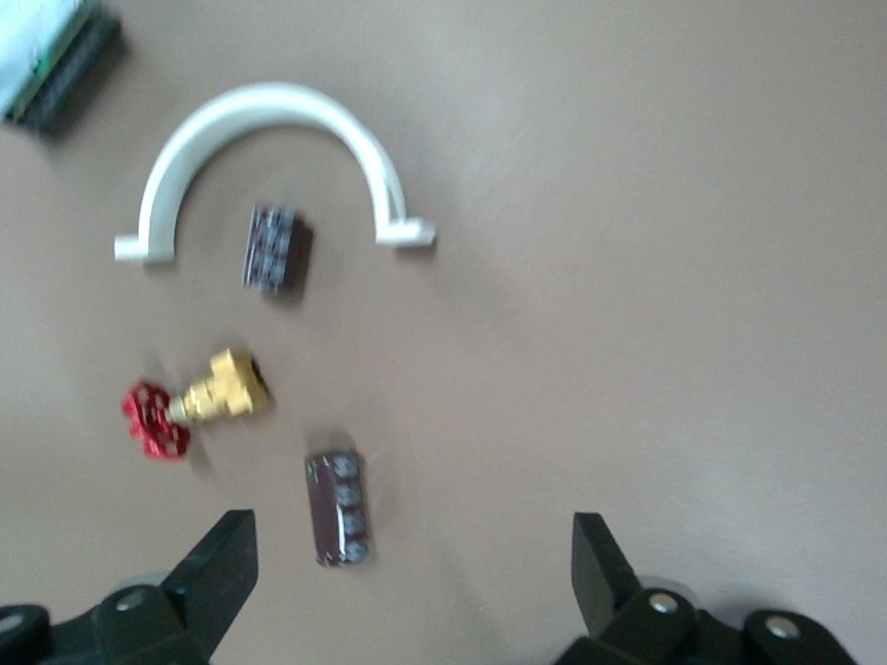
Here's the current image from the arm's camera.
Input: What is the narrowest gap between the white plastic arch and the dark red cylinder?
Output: 11.9 cm
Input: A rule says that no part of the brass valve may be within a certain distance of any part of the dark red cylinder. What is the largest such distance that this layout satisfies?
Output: 4.2 cm
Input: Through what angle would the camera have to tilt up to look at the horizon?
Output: 78 degrees
